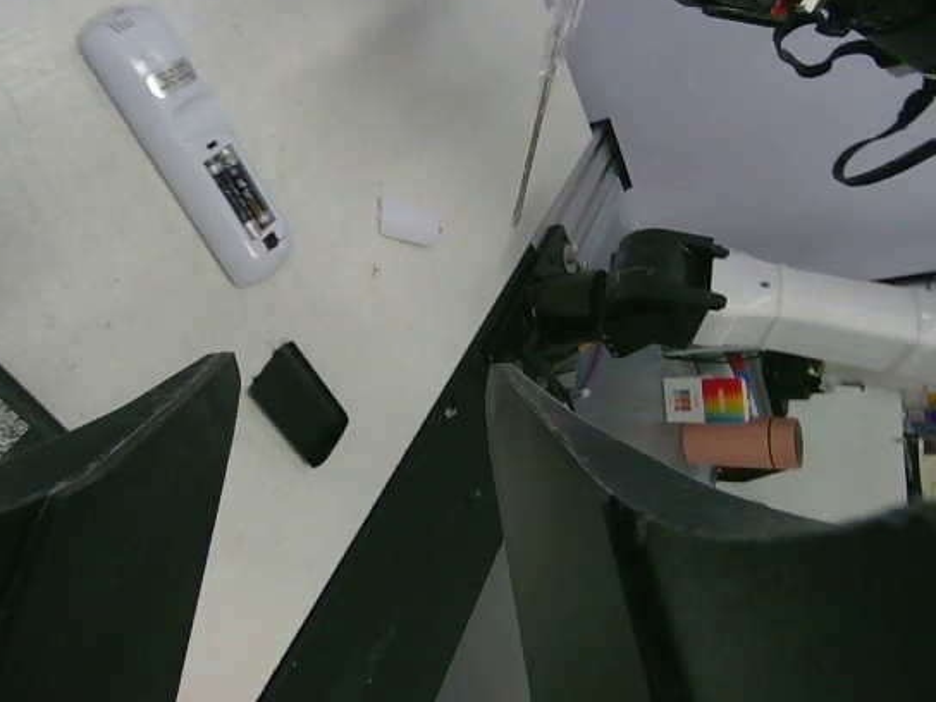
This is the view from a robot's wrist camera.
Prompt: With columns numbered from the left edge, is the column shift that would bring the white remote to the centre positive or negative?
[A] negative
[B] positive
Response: B

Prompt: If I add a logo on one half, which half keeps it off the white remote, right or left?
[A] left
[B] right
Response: B

